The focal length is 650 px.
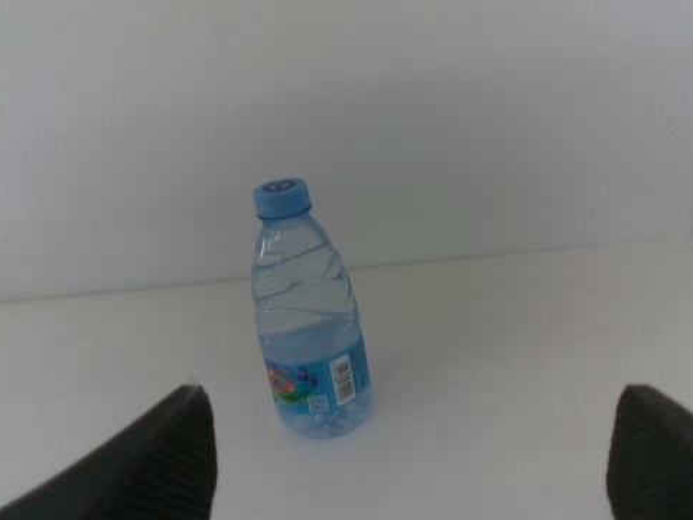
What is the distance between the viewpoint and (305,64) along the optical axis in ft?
1.920

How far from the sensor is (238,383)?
49.2 centimetres

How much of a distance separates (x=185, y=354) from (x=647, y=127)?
0.442 metres

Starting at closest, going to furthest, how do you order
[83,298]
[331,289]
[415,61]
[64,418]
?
[331,289], [64,418], [415,61], [83,298]

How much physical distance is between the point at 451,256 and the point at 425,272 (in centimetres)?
4.8

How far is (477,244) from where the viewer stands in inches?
25.24

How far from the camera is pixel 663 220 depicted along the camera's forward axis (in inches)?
23.72

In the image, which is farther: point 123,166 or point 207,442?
point 123,166

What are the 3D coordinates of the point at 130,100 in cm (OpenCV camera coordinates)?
(-20.2, -15.0, 62.6)

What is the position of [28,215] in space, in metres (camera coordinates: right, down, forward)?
(-0.330, -0.046, 0.699)

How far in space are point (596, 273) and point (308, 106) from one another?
0.987ft

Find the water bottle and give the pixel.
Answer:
[306, 311]

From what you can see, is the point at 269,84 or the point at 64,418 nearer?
the point at 64,418

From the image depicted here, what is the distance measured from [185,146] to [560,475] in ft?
1.485

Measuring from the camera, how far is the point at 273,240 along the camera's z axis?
372mm

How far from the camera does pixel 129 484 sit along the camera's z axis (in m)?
0.086

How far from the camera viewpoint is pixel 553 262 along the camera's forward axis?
60.2cm

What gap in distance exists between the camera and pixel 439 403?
0.436m
